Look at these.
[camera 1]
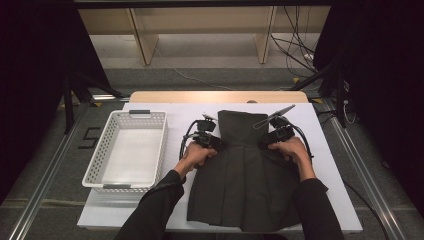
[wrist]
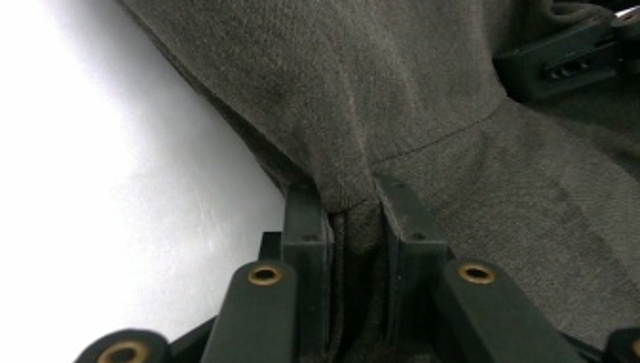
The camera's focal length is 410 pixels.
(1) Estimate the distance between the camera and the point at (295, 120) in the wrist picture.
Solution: Measured from the camera, the point at (295, 120) in the wrist picture is 89 mm away.
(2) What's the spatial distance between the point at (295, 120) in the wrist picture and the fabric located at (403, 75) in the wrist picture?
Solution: Measured point to point, the point at (295, 120) in the wrist picture and the fabric located at (403, 75) in the wrist picture are 57 mm apart.
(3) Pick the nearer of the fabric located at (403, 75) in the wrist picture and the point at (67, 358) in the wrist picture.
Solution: When the fabric located at (403, 75) in the wrist picture and the point at (67, 358) in the wrist picture are compared by distance to the camera, the closer is the point at (67, 358) in the wrist picture.
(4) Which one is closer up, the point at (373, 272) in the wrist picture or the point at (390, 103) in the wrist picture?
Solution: Checking the point at (373, 272) in the wrist picture against the point at (390, 103) in the wrist picture, the one with less depth is the point at (373, 272) in the wrist picture.
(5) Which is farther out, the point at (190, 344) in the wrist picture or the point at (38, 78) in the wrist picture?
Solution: Checking the point at (190, 344) in the wrist picture against the point at (38, 78) in the wrist picture, the farther from the camera turns out to be the point at (38, 78) in the wrist picture.
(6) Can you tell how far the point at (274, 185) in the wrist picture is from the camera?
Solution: Seen from the camera, the point at (274, 185) in the wrist picture lies at a depth of 149 mm.
